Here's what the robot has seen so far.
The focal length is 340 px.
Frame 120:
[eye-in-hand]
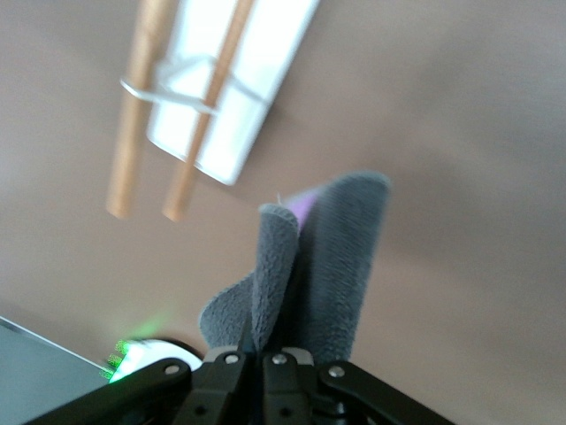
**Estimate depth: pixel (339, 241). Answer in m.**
0.152 m

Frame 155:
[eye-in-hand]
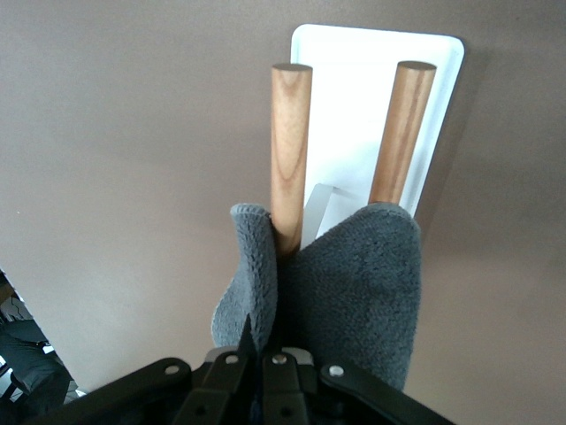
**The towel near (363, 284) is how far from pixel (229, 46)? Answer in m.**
0.197 m

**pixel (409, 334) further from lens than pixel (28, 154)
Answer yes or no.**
no

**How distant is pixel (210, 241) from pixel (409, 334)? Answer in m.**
0.259 m

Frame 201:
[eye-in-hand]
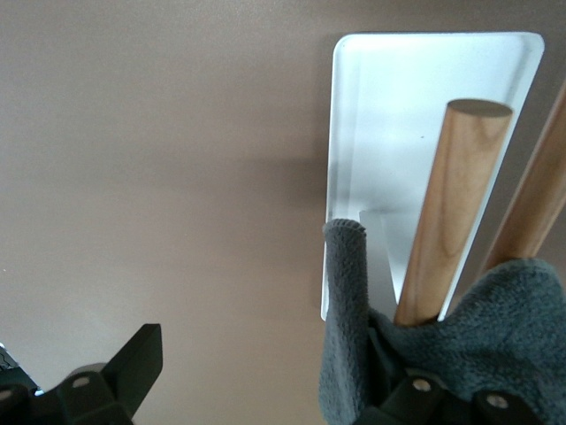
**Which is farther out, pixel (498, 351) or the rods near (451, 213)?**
pixel (498, 351)

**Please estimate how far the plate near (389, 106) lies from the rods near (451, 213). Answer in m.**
0.133 m

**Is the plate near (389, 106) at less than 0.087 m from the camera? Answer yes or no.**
no

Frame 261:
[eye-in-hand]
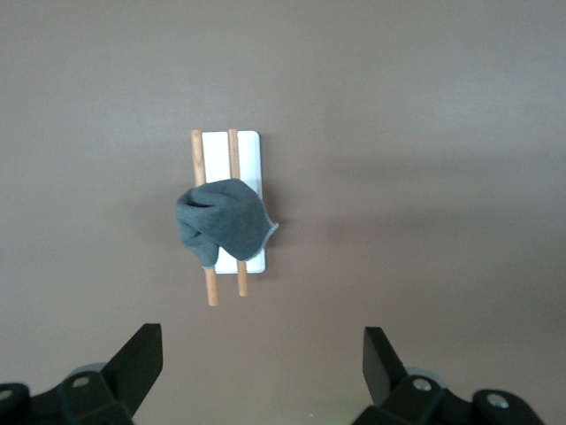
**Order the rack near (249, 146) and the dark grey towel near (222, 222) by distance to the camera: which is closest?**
the dark grey towel

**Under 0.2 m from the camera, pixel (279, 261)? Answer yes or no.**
no

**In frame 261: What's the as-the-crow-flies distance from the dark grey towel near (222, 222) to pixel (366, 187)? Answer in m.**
0.265 m

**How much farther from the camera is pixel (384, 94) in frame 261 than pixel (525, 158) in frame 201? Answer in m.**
0.328 m

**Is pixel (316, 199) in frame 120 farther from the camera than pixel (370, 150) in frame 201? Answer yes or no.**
no

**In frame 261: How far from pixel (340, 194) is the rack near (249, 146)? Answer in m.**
0.167 m

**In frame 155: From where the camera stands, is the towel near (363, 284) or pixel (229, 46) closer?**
the towel near (363, 284)

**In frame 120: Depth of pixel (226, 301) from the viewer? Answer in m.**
0.167 m

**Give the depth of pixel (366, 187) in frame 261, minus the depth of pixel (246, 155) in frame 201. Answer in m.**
0.320 m

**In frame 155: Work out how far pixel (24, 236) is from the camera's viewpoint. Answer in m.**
0.490 m

